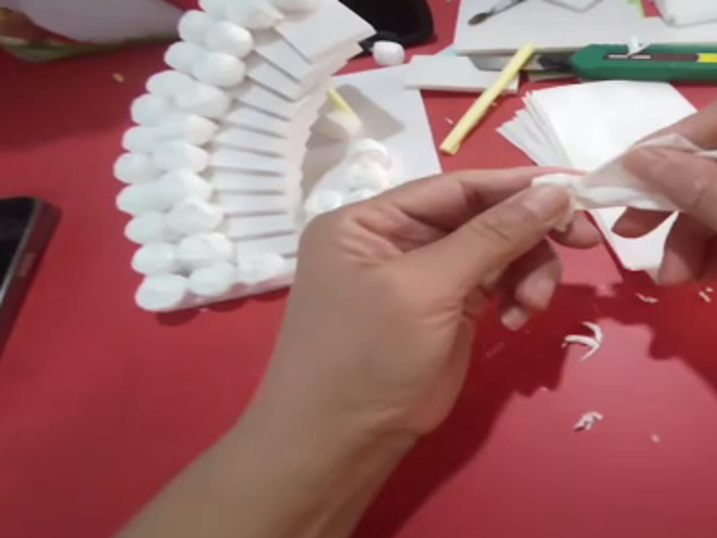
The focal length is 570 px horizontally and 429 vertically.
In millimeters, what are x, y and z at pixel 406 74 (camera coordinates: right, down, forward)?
(27, -160, 354)

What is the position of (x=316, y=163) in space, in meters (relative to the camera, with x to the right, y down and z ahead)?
(-0.021, -0.077, 0.334)

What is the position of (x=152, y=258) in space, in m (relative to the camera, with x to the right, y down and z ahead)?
(-0.086, -0.009, 0.308)

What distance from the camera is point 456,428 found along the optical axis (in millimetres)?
239

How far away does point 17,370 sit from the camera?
33.5 centimetres

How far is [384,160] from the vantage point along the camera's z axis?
1.019ft

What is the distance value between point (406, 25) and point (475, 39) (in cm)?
5.8

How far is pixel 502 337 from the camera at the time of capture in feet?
0.821

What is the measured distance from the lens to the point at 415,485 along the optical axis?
234 mm

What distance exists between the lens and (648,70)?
28.2 centimetres

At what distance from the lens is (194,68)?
0.298 m

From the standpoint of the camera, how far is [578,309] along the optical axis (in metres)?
0.242

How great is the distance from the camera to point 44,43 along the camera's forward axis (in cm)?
45.0

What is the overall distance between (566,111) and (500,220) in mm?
164

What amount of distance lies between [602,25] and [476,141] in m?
0.135
